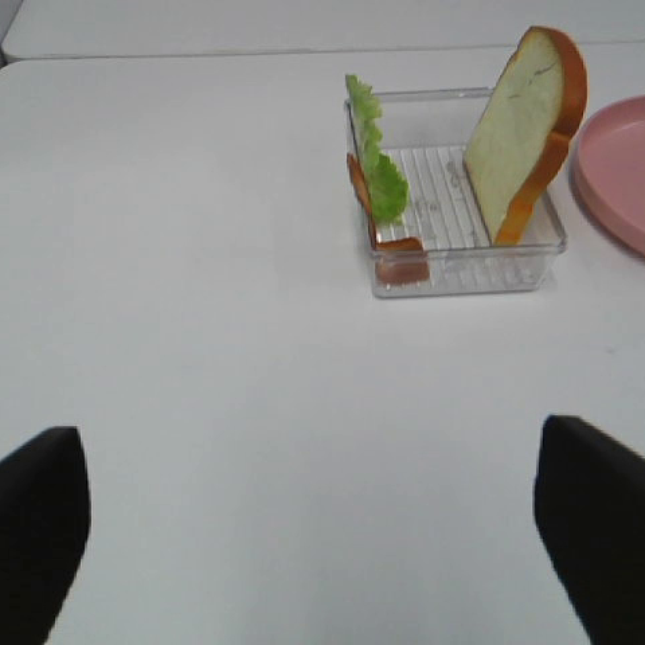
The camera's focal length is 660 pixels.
<question>Which direction, right or left, would a camera pan that heads toward the orange-brown crust at (574,97)?</question>
<answer>right</answer>
<question>Suppose the slice at (518,147) was the goal and the gripper had been traveling to the left as the camera sees it. Has it overshot or stopped short?</question>
<answer>overshot</answer>
<question>Suppose the arm on whichever side of the frame is closer handles the orange-brown crust at (574,97). Is that the left-side arm?</question>
<answer>no</answer>
